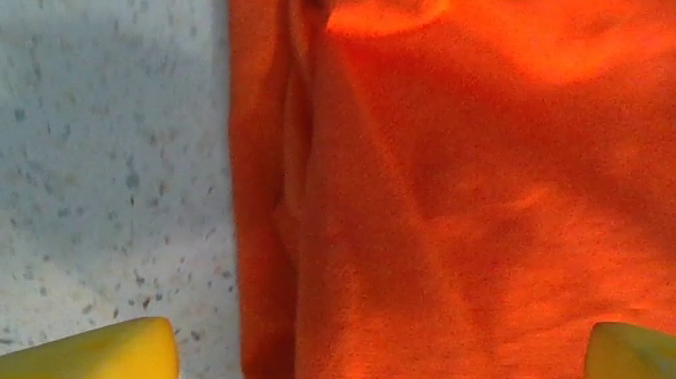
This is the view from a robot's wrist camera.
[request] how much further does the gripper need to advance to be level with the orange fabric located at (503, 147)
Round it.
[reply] 3 in
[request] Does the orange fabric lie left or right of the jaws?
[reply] right
